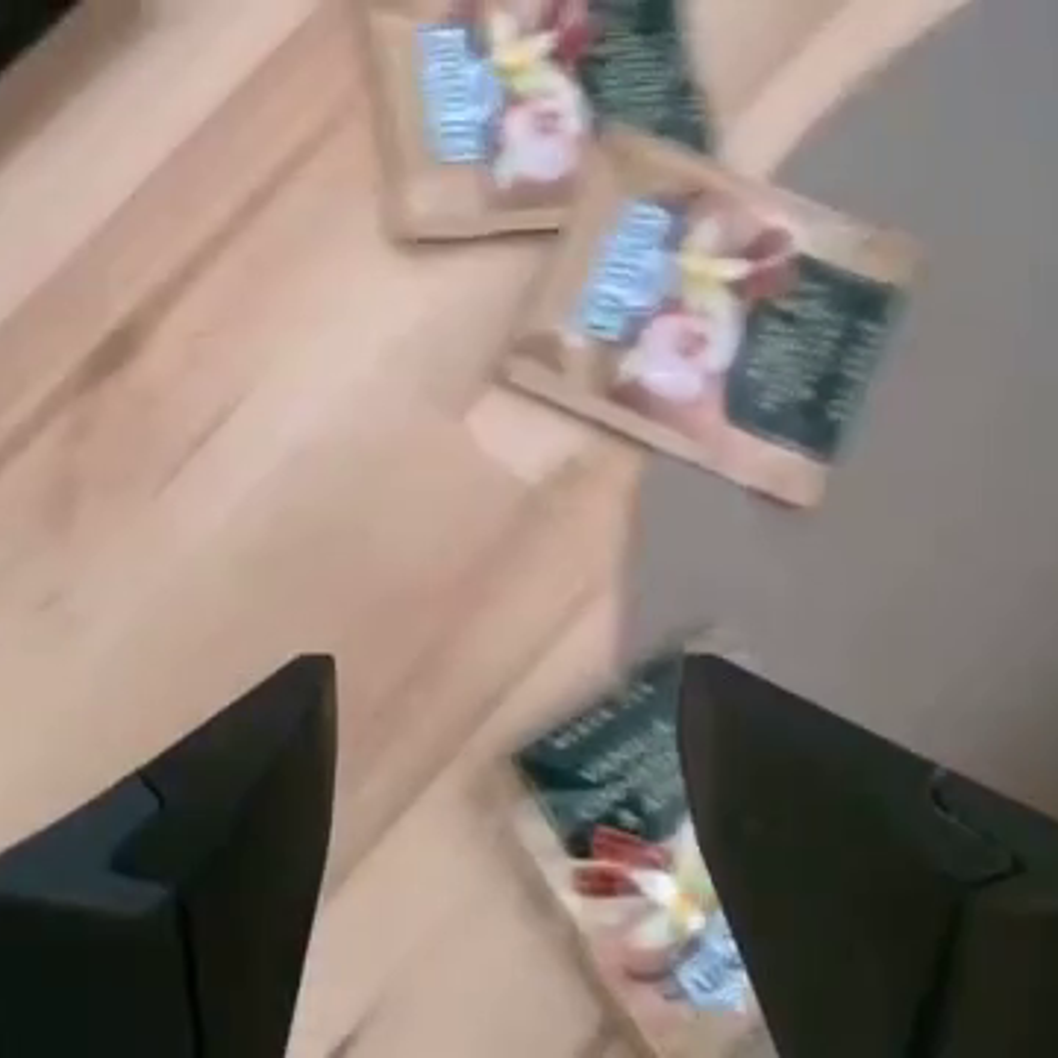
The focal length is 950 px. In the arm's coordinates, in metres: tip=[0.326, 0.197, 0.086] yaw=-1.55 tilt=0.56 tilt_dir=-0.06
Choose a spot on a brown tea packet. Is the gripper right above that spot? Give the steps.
Brown tea packet: pixel (715, 304)
Where the gripper would land: (452, 721)
Offset right in the image ≈ 0.059 m
Offset up in the image ≈ 0.091 m
Image right, in the arm's axes = (cos(yaw), sin(yaw)) = (cos(-1.55), sin(-1.55)) = (0.021, -1.000)
Image up, in the arm's axes = (-sin(yaw), cos(yaw)) = (1.000, 0.021)
Move = offset right × image right + offset up × image up = 0.059 × (0.021, -1.000) + 0.091 × (1.000, 0.021) = (0.092, -0.057) m
New position = tip + move = (0.326, 0.197) + (0.092, -0.057) = (0.418, 0.140) m
Length of the move = √(0.092² + (-0.057)²) = 0.108 m
Lined up (within 0.02 m)? 0.108 ≥ 0.02, so no
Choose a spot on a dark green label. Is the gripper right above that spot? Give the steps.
Dark green label: pixel (818, 327)
Where the gripper would land: (452, 721)
Offset right in the image ≈ 0.082 m
Offset up in the image ≈ 0.085 m
Image right, in the arm's axes = (cos(yaw), sin(yaw)) = (cos(-1.55), sin(-1.55)) = (0.021, -1.000)
Image up, in the arm's axes = (-sin(yaw), cos(yaw)) = (1.000, 0.021)
Move = offset right × image right + offset up × image up = 0.082 × (0.021, -1.000) + 0.085 × (1.000, 0.021) = (0.087, -0.080) m
New position = tip + move = (0.326, 0.197) + (0.087, -0.080) = (0.413, 0.117) m
Length of the move = √(0.087² + (-0.080)²) = 0.118 m
Lined up (within 0.02 m)? 0.118 ≥ 0.02, so no
